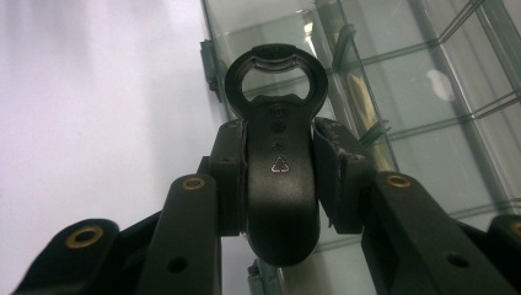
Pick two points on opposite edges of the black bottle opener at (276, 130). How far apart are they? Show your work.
Real span ≈ 7.8 cm
Edge pixels: (276, 44), (276, 264)
Apparent span = 264 - 44 = 220 px
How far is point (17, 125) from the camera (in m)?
0.19
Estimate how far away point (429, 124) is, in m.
0.15
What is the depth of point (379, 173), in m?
0.08
